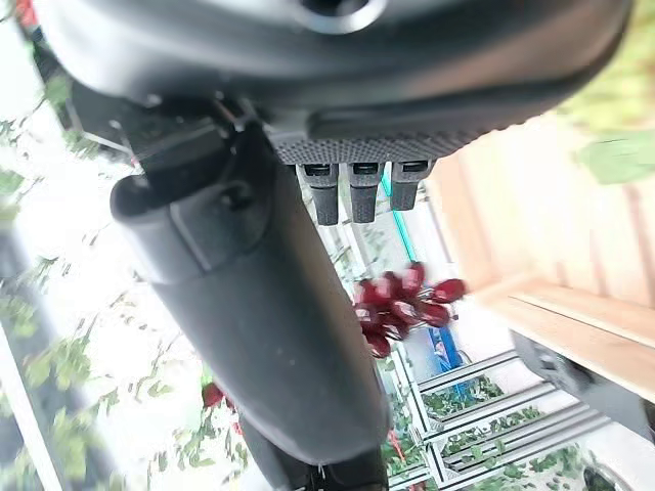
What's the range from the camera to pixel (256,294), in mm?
Approx. 67 millimetres

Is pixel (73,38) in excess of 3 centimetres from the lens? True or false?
True

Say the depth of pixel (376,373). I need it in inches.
Approx. 4.0 inches

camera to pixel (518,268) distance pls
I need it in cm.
Approx. 54.3 centimetres

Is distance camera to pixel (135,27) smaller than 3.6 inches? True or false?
True

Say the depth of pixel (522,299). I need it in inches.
Approx. 19.8 inches

